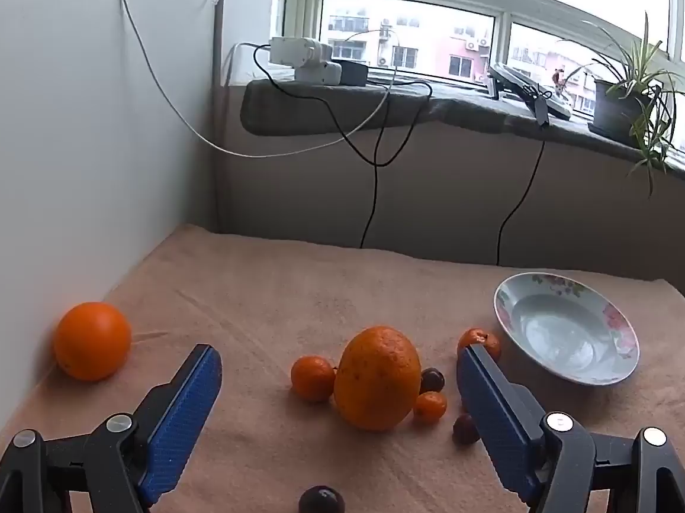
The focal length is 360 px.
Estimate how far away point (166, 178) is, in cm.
44.0
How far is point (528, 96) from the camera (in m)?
0.572
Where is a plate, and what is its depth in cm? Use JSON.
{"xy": [565, 326], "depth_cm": 35.2}
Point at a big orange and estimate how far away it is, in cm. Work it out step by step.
Location: (377, 382)
Opposite edges: (338, 369), (419, 388)
Size in the image = √((419 − 338)² + (388 − 369)²) = 83 px
Real size ≈ 5.6 cm
Distance from the camera = focal length × real size ÷ size in the image = 360 × 5.6 ÷ 83 = 24.3 cm
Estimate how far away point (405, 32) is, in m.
1.150
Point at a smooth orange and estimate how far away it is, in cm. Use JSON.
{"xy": [95, 334], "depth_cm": 24.3}
